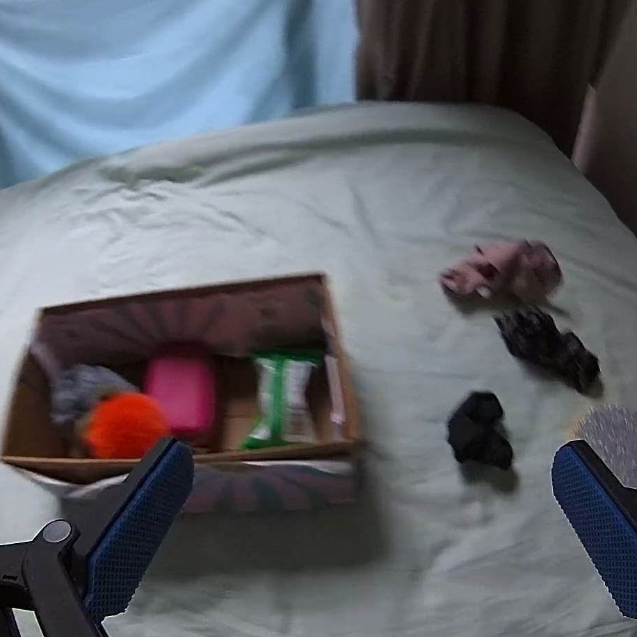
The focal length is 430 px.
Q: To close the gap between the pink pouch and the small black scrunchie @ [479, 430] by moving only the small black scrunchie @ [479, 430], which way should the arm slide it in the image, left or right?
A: left
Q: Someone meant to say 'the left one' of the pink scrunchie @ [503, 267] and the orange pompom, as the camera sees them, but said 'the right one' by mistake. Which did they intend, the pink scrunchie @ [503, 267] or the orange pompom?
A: the orange pompom
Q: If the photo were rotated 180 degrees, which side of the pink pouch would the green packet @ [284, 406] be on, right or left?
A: left
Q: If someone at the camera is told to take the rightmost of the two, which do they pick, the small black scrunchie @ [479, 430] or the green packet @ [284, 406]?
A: the small black scrunchie
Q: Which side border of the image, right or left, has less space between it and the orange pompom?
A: left
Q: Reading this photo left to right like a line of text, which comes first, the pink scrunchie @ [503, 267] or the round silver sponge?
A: the pink scrunchie
